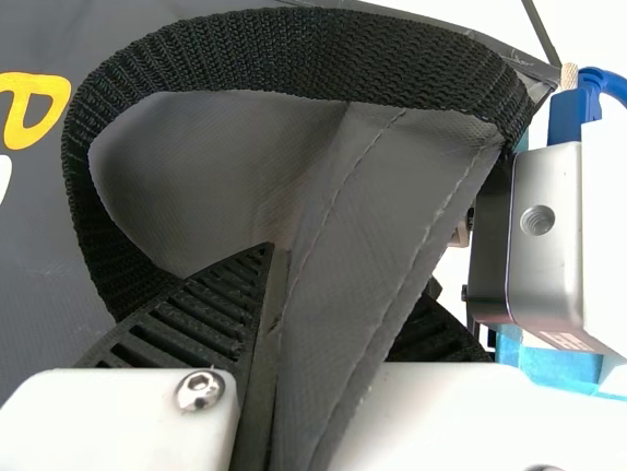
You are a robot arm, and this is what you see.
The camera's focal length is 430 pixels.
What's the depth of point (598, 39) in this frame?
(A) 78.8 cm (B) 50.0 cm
B
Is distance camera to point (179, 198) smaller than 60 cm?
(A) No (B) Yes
B
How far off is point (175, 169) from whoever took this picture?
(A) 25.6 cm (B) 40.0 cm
A
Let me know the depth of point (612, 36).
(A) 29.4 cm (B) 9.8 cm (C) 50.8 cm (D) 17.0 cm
C
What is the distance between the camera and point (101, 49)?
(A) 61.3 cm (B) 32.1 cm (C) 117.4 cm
B
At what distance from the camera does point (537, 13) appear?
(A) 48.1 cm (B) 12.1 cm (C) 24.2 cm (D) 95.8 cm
A
